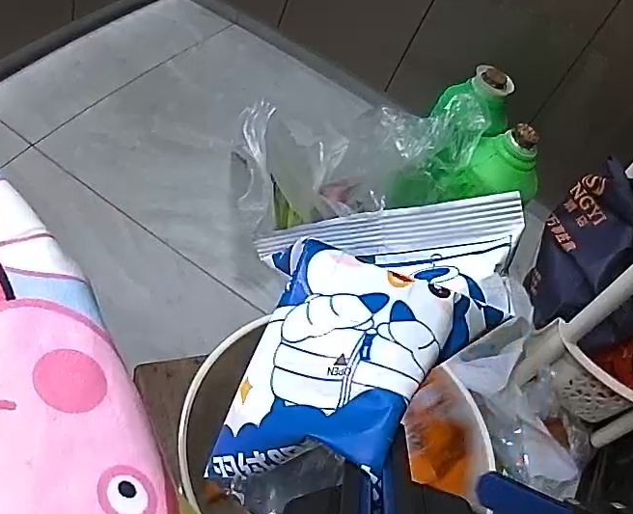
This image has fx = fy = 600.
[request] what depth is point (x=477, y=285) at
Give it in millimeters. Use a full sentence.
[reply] The estimated depth of point (x=477, y=285) from the camera is 156 millimeters.
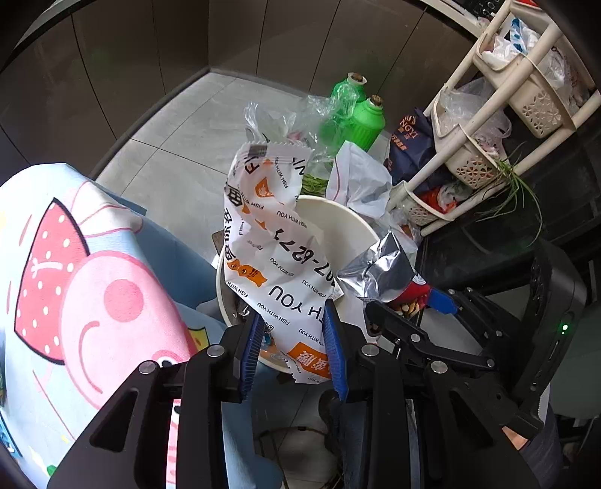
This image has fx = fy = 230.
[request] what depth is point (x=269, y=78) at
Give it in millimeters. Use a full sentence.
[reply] The estimated depth of point (x=269, y=78) from the camera is 947 millimeters.
